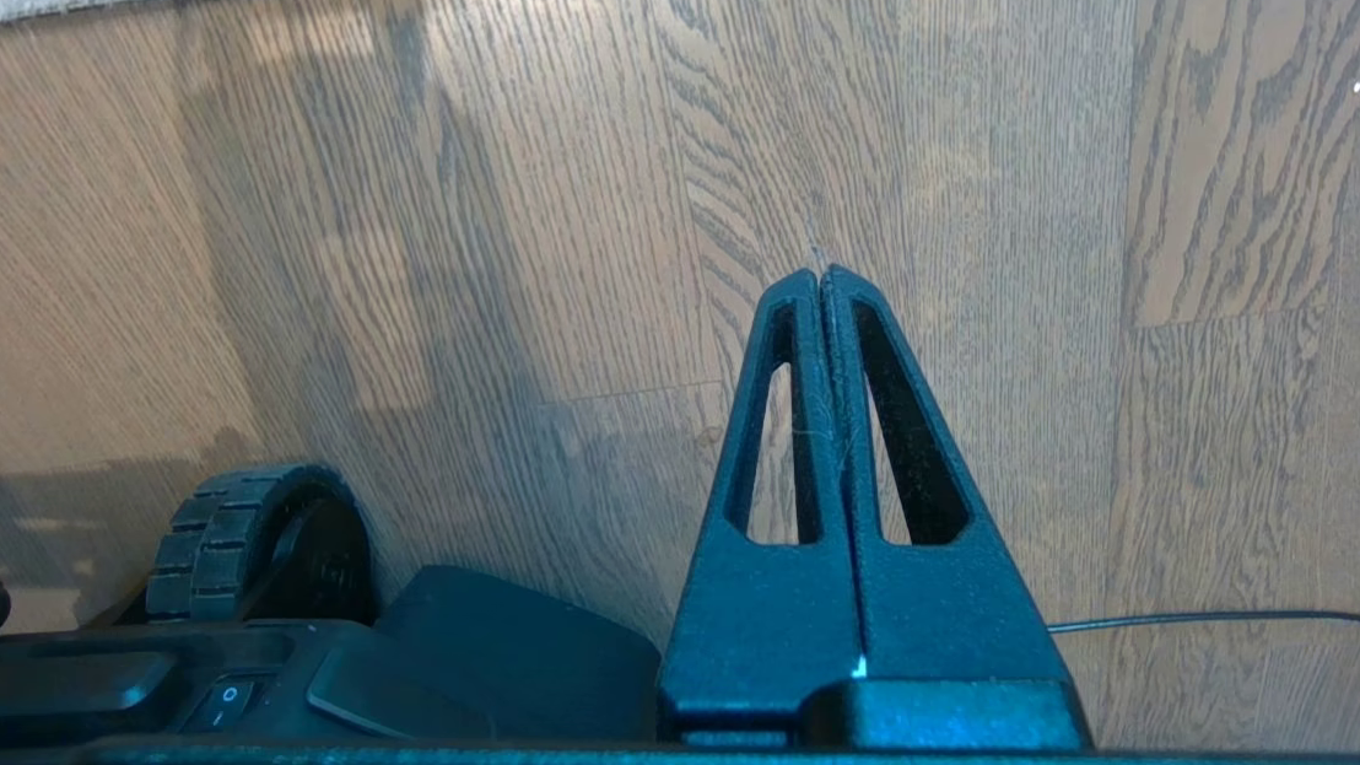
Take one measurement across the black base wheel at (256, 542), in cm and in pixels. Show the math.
Real span ≈ 12.2 cm
Opposite edges: (159, 543), (365, 541)
Span in pixels = √((365 - 159)² + (543 - 541)²) = 206 px
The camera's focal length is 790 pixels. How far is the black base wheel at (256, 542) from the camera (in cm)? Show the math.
Distance from the camera = focal length · real span / span in pixels = 790 · 12.2 / 206 = 46.8 cm
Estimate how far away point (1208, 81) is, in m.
0.424
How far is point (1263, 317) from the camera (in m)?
0.481
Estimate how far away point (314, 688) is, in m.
0.336
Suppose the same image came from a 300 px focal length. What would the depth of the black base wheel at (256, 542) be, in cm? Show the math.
Distance from the camera = focal length · real span / span in pixels = 300 · 12.2 / 206 = 17.8 cm
